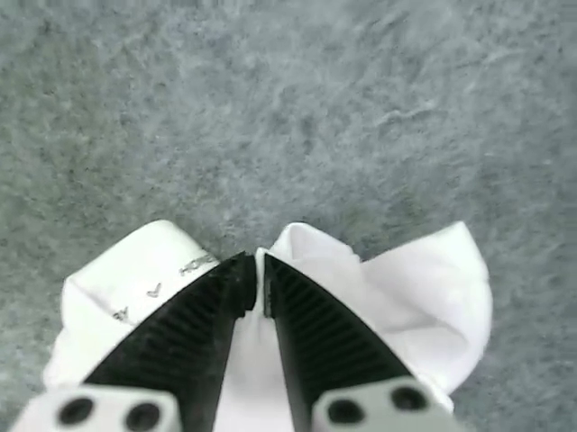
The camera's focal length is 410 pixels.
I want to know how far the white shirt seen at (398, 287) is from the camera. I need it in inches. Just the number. 5.3
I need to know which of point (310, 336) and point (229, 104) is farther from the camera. point (229, 104)
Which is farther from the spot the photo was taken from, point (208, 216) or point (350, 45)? point (208, 216)
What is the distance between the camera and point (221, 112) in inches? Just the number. 5.4
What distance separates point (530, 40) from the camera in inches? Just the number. 4.8
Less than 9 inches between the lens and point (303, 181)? yes
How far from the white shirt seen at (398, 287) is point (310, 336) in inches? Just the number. 1.9
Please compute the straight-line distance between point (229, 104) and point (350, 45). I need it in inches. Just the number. 1.7
